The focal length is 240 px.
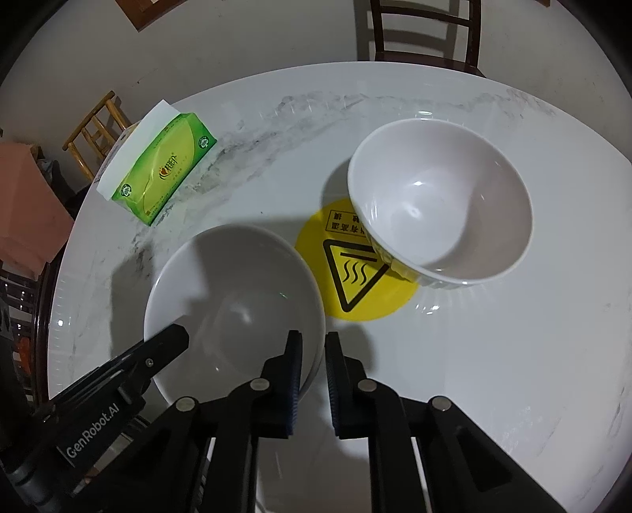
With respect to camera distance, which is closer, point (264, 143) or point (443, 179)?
point (443, 179)

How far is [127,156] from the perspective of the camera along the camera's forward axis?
19.1 centimetres

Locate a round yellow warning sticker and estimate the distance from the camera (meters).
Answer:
[356, 276], 0.170 meters

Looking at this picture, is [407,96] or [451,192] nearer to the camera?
[451,192]

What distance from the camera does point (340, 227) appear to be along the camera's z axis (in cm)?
18.4

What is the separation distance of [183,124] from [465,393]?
1.178 feet

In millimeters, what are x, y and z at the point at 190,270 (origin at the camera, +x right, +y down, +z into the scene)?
(-79, -2, 145)

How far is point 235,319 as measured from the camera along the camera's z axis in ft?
0.57

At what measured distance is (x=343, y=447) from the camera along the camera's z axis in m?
0.14

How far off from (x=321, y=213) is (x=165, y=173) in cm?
18.2

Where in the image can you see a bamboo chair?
(97, 134)

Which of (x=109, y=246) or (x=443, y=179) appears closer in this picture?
(x=443, y=179)

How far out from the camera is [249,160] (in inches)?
9.08

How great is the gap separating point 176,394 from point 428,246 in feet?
0.65

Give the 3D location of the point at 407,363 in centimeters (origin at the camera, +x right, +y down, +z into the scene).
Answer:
(6.4, 6.0, 14.5)

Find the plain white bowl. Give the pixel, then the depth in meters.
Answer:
(233, 304), 0.174 meters

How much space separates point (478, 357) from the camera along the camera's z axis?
0.13 m

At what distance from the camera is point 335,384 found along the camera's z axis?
80 mm

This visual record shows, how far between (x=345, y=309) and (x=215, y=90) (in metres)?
0.43

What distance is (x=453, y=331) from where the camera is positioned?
143 mm
